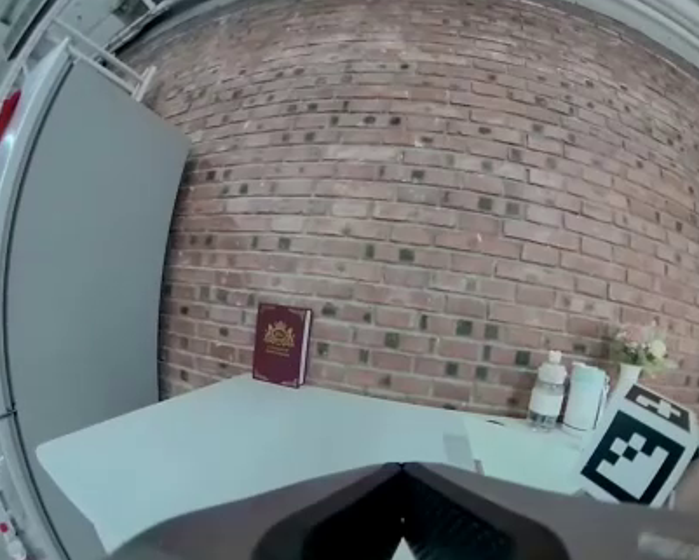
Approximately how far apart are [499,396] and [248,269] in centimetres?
82.9

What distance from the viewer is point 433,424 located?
51.5 cm

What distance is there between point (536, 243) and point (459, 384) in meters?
0.45

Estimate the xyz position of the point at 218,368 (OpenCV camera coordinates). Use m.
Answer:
(-0.441, 0.278, 0.812)

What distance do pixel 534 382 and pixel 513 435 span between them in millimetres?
189

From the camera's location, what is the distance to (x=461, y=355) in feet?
2.07

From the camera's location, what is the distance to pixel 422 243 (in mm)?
692

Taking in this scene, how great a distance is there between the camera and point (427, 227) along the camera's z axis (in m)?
0.69

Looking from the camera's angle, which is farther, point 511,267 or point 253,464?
point 511,267

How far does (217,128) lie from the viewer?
36.62 inches

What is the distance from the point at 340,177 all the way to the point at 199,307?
24.38 inches

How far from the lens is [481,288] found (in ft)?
2.09

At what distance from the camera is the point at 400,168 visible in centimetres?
73.2

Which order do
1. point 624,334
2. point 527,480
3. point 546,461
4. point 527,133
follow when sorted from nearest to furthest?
1. point 527,480
2. point 546,461
3. point 624,334
4. point 527,133

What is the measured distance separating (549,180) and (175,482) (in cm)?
104.3

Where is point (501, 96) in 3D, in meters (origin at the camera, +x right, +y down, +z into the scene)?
(0.444, -0.603, 0.683)

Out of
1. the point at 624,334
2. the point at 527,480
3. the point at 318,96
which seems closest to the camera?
the point at 527,480

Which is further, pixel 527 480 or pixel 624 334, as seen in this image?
pixel 624 334

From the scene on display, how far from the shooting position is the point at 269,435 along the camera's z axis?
42.0 centimetres

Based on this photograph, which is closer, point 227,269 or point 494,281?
point 494,281

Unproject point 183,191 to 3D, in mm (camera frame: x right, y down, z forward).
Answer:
(-619, -344, 933)

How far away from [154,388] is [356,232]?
860 millimetres

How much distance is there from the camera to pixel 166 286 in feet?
2.97
